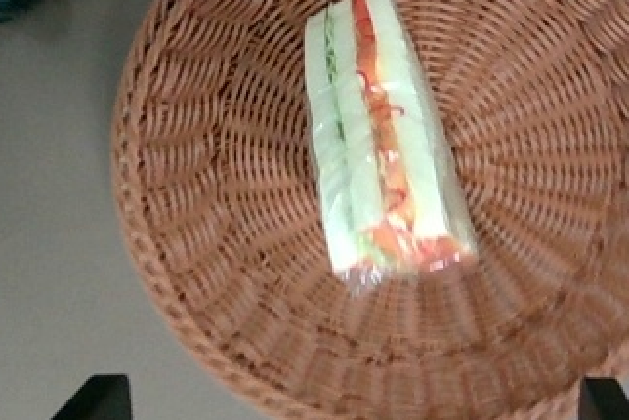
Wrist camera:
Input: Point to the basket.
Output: (608, 38)
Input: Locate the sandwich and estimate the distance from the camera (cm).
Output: (379, 135), 31.1 centimeters
